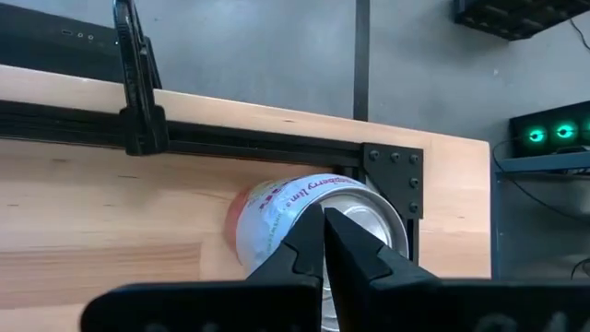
what depth is the surface at (414,45) at -> approx. 1431 mm
depth of the surface at (563,53) relative to the surface at (11,168), how much more -> approx. 1712 mm
What's the camera's distance to the surface at (442,138)? -> approx. 299 mm
From the camera, how far is the surface at (197,218)? -> approx. 208 mm
What's the camera depth reading for the surface at (25,267)? -> approx. 171 mm
Can you tell how far the surface at (226,220) is from the camera? -> approx. 215 mm
Find the real distance, not the image one, between the surface at (414,45) and the surface at (563,53). -> approx. 1223 mm
The surface at (197,218) from the surface at (442,138), distance? -> approx. 242 mm
